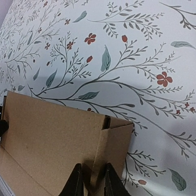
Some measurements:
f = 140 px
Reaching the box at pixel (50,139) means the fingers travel 3.8 cm to the left, 0.5 cm up and 2.7 cm forward.
